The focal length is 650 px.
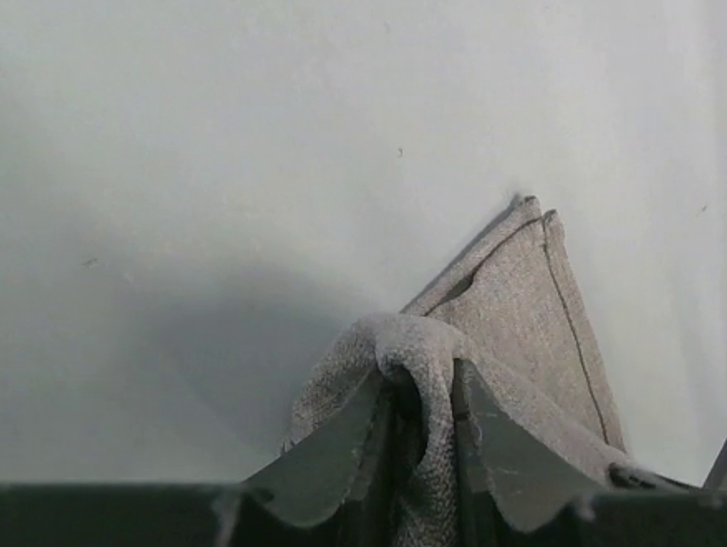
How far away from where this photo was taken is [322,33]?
0.543 ft

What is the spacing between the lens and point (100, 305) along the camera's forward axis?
0.443 feet

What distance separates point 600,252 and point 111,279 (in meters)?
0.201

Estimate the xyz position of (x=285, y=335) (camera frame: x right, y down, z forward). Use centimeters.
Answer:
(-2.0, 1.5, 16.5)

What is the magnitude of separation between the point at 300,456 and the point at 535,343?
0.544 ft

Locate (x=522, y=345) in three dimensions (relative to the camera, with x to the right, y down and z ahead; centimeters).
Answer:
(5.8, 2.6, 23.6)

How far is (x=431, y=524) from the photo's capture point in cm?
10.0

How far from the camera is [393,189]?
187 millimetres

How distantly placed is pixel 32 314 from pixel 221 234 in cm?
4.2

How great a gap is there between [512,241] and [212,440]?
0.121 metres

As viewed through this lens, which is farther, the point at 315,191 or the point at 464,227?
the point at 464,227

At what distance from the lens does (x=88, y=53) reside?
5.11 inches

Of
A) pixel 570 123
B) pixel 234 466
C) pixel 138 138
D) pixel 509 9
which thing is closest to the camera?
pixel 138 138

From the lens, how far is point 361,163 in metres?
0.178

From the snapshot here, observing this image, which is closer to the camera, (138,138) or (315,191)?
(138,138)

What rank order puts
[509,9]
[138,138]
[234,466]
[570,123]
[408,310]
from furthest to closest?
[570,123], [509,9], [408,310], [234,466], [138,138]

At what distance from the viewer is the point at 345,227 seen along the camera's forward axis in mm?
176

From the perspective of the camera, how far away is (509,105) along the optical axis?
219 millimetres

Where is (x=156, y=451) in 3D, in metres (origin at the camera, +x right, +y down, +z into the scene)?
(-0.045, 0.038, 0.145)

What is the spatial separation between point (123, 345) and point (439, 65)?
0.390 feet

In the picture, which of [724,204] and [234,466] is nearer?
[234,466]

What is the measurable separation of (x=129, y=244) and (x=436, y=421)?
7.2 cm

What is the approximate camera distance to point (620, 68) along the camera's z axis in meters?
0.270
